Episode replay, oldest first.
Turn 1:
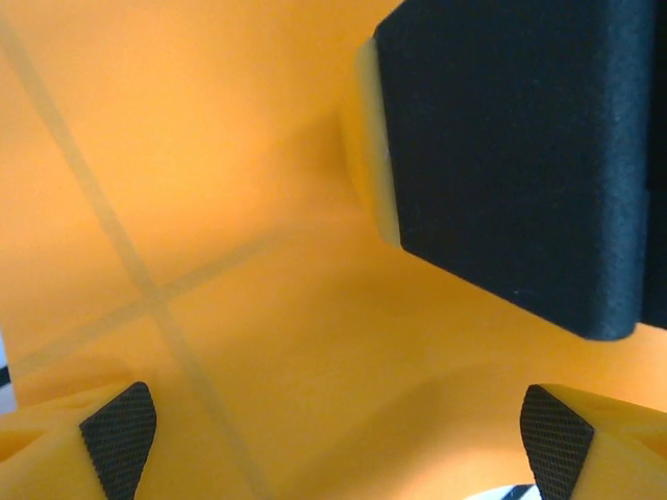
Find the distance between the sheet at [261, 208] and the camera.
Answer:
11.3 centimetres
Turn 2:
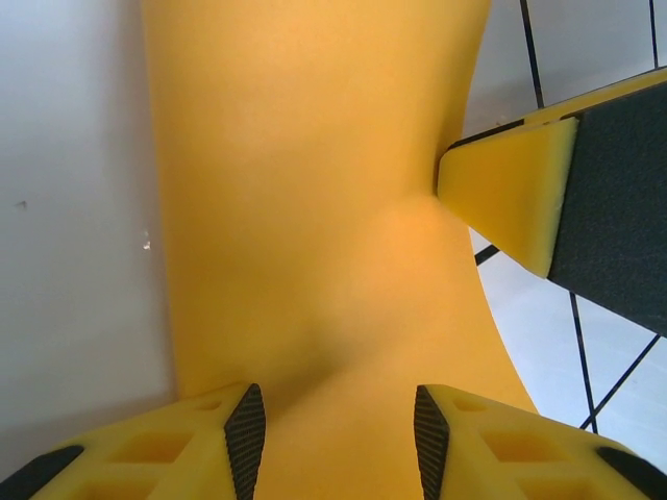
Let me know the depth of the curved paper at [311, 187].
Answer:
9.9 centimetres
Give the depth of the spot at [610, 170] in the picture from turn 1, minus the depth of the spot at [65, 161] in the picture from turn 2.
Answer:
-2.7 centimetres
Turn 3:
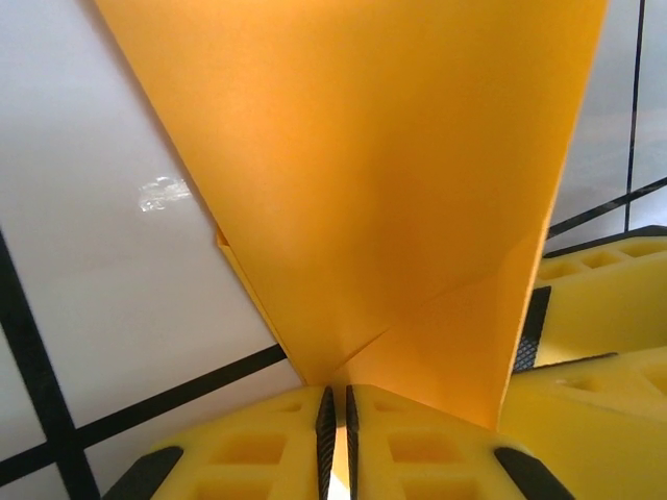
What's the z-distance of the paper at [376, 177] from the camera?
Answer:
8.9 centimetres
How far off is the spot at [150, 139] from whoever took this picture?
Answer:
6.5 centimetres
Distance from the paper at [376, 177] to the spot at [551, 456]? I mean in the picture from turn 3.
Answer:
6.1 centimetres
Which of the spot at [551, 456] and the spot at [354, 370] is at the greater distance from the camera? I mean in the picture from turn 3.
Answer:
The spot at [354, 370]
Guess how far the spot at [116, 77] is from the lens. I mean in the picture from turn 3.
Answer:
6.1 centimetres
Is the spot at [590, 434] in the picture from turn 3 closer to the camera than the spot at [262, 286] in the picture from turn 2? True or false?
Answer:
True
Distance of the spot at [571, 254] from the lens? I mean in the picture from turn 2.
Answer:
8.9 centimetres
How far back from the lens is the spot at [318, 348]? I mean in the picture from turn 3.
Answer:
9.0 centimetres
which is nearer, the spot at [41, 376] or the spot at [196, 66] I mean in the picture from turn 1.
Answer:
The spot at [41, 376]
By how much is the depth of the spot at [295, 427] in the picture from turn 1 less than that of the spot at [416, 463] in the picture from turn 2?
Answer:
2.0 centimetres
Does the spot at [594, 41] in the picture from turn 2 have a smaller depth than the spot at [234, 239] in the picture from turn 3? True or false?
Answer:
False
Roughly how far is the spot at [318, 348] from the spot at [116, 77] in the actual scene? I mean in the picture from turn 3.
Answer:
6.3 centimetres
